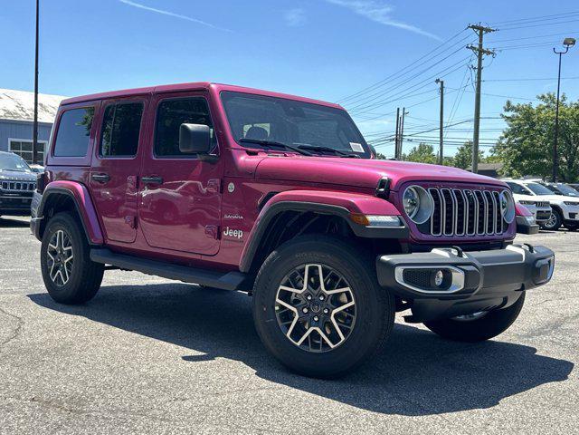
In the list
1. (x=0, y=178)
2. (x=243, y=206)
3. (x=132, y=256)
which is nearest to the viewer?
(x=243, y=206)

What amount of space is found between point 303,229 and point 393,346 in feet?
4.40

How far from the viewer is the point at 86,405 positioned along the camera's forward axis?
3.54 meters

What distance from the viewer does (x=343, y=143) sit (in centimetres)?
569

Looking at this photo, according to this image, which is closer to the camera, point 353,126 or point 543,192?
point 353,126

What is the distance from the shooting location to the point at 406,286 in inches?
146

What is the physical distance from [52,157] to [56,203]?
20.7 inches

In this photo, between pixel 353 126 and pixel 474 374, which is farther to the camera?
pixel 353 126

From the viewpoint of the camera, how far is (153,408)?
3.51 m

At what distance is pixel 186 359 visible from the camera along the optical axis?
4508mm

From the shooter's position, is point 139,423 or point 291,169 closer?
point 139,423

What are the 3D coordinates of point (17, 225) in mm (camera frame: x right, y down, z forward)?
(-6805, 192, 16219)

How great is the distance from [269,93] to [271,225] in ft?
5.19

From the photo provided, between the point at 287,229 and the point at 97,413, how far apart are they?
1.83 metres

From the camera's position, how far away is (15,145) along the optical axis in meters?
39.8

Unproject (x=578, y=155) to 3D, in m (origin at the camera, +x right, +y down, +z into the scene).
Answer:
(27.77, -5.95, 62.25)

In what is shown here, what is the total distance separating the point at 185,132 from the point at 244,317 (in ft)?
7.04

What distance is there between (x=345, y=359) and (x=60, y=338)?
2379 millimetres

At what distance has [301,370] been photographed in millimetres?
4121

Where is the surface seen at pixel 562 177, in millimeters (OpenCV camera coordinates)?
(26628, -3930, 63250)

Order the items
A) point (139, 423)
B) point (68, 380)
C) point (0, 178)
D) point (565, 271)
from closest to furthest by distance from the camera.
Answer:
point (139, 423)
point (68, 380)
point (565, 271)
point (0, 178)

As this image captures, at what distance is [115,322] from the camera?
5723 mm

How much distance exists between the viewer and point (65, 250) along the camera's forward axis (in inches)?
251
